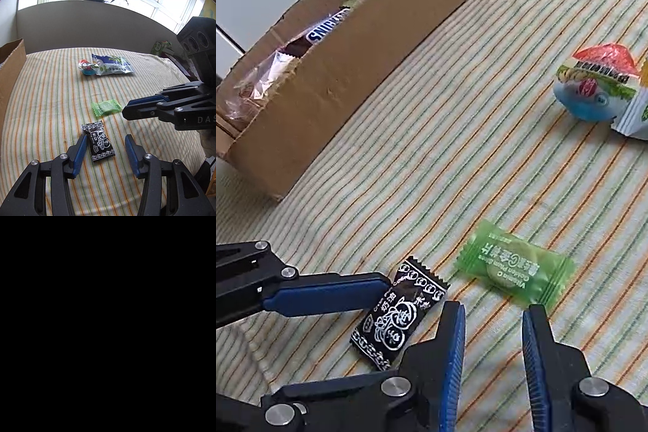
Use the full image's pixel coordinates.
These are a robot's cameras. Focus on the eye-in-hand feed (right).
* **the green candy near [514, 270] width estimate:** 2.3 centimeters
* **the green candy near [514, 270] depth:** 15.2 centimeters
